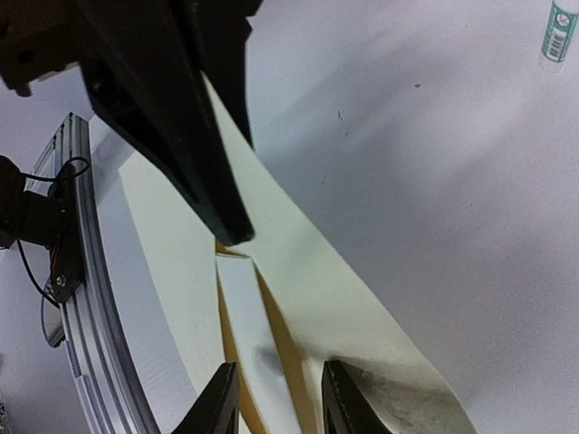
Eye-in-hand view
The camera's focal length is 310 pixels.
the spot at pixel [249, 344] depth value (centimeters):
10.4
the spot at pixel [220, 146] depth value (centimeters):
7.2
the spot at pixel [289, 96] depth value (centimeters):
24.4
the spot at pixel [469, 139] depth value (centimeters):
17.1
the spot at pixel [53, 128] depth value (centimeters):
41.5
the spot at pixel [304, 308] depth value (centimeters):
8.8
